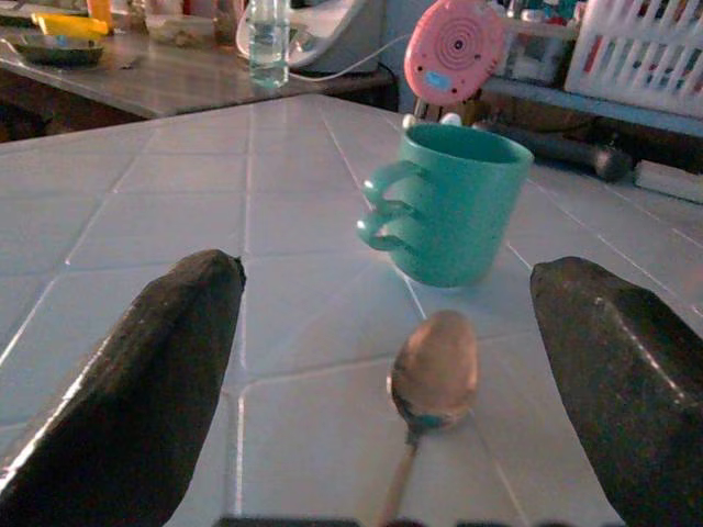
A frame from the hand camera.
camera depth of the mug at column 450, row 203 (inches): 9.7
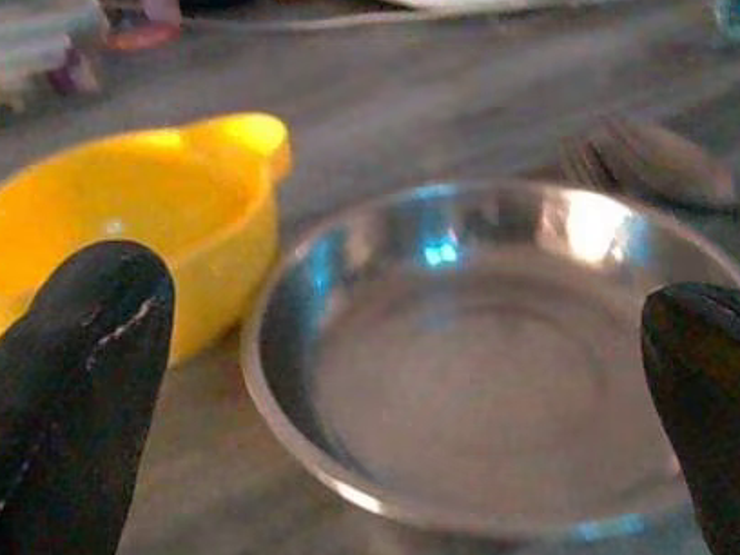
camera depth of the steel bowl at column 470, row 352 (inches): 10.0
